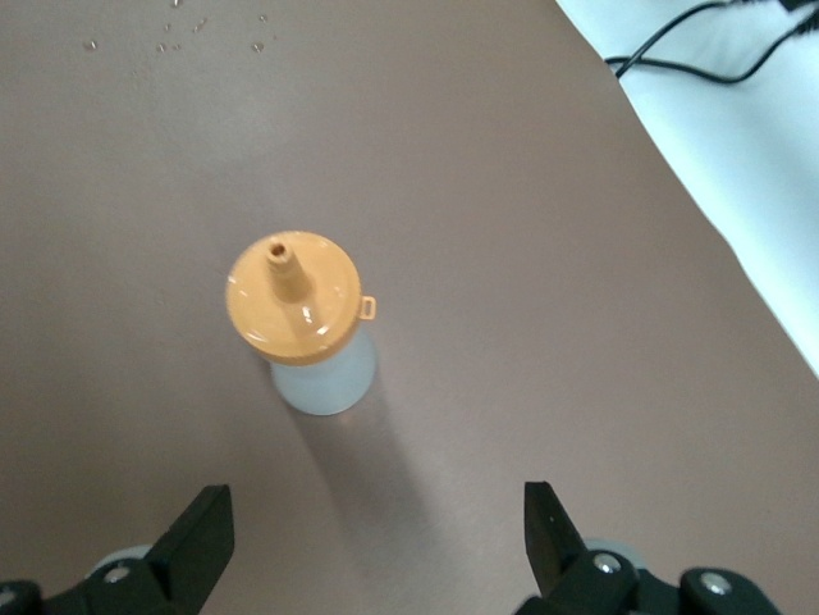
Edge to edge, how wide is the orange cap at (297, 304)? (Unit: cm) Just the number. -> 5.2
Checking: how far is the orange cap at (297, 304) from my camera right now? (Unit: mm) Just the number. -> 191
